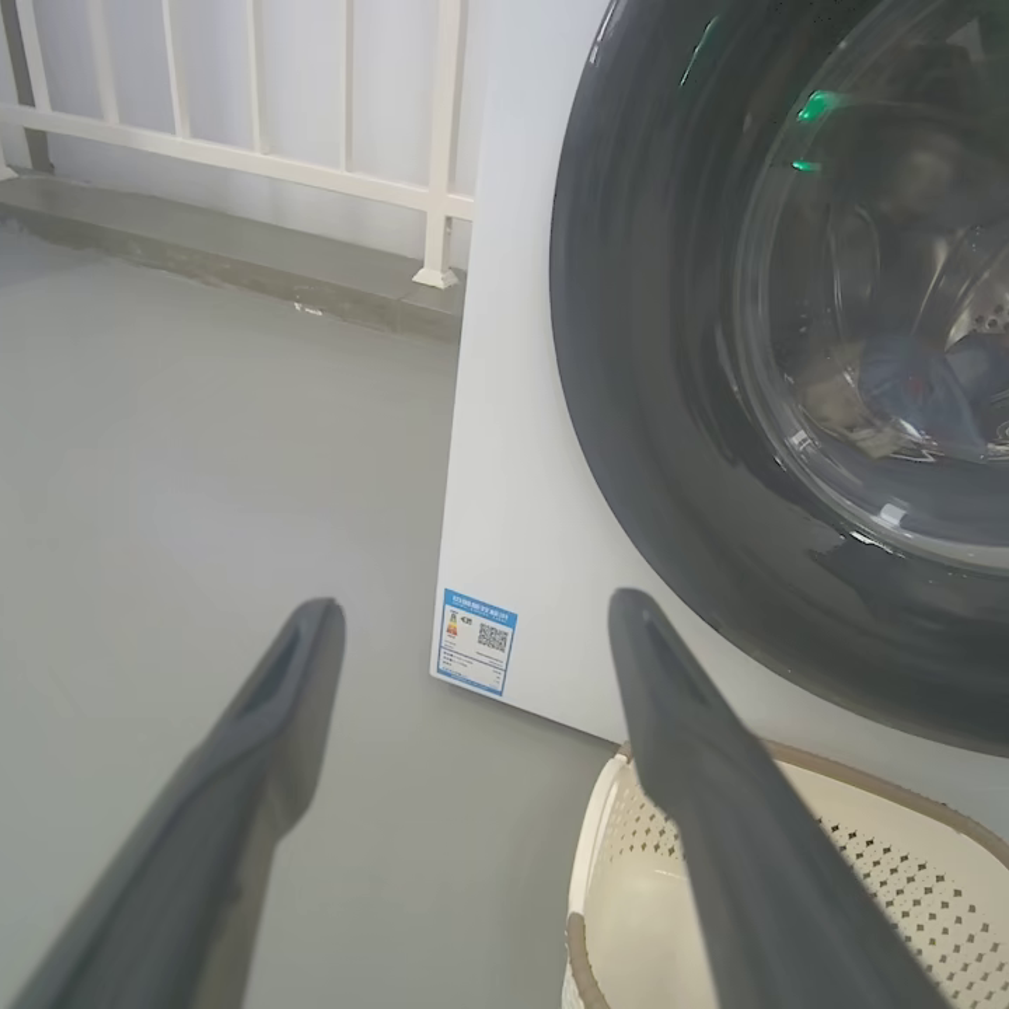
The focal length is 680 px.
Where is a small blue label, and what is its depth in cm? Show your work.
Location: (474, 641)
Edges: (437, 637), (512, 650)
Apparent span = sqrt((512 - 437)**2 + (650 - 637)**2) = 76 px
Physical span ~ 6.6 cm
Depth = focal length * physical span / apparent span = 680 * 6.6 / 76 = 59.1 cm
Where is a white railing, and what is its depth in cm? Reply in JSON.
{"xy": [255, 157], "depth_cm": 114.3}
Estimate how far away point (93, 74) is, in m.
1.192
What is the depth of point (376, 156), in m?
1.115
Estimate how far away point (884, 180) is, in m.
0.351
